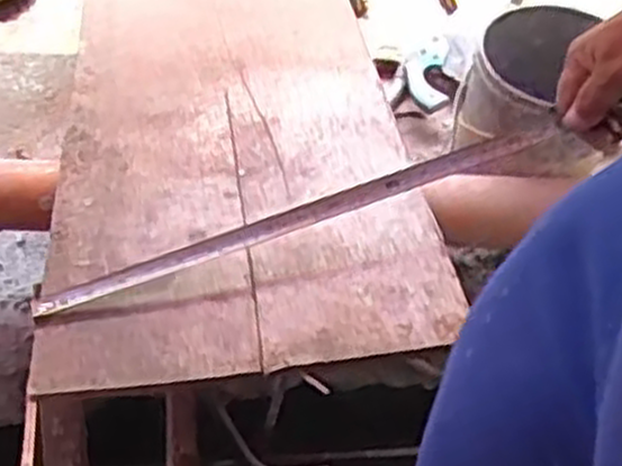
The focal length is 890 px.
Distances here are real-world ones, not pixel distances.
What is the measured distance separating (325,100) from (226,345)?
327 millimetres

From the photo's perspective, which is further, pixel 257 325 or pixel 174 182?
pixel 174 182

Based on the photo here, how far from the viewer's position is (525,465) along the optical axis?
33.2 centimetres

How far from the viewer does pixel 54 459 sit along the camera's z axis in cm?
87.8

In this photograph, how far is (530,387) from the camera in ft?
1.144

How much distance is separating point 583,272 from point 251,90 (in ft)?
2.053

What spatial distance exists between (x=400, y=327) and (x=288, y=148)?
249mm

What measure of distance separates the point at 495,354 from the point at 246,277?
36.3 centimetres

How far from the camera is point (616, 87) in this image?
683 mm

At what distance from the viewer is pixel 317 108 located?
0.891 meters

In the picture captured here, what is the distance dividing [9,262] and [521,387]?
0.823 meters

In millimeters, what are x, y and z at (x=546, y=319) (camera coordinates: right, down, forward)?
(88, 33, 358)

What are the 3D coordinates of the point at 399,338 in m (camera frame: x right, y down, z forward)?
(0.062, 0.076, 0.660)

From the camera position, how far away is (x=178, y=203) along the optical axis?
80.6cm

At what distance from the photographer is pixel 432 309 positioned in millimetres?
679

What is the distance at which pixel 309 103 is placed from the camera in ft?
2.955

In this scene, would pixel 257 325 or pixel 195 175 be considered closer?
pixel 257 325

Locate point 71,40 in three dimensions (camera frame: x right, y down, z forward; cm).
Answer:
(-39.3, -31.7, 141.5)

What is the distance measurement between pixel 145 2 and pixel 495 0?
1.878 feet

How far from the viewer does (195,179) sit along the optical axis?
83.0cm
